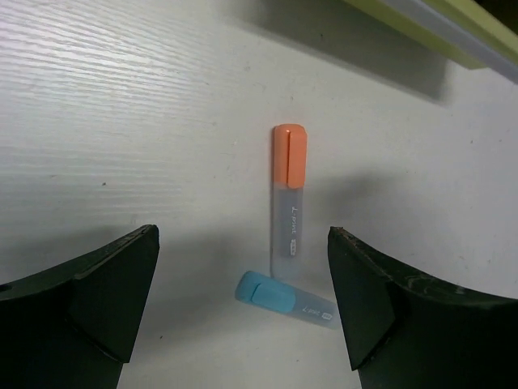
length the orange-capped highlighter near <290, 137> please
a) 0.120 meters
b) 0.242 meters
a
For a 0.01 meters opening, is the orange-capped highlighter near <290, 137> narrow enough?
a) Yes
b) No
b
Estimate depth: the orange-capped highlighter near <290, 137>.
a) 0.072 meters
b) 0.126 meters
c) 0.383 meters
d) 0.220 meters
d
